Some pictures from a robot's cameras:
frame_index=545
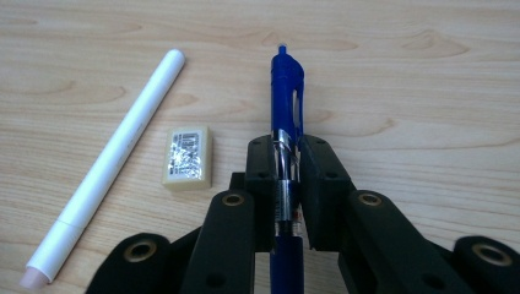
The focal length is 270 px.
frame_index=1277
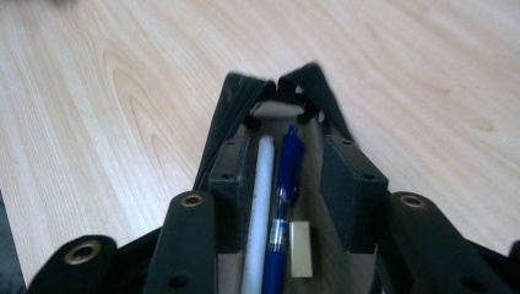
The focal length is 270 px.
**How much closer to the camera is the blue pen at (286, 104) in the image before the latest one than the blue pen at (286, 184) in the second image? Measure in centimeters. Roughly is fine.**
7

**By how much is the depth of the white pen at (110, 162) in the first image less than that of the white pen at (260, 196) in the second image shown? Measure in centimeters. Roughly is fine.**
4

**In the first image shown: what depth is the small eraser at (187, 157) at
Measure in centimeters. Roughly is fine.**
13

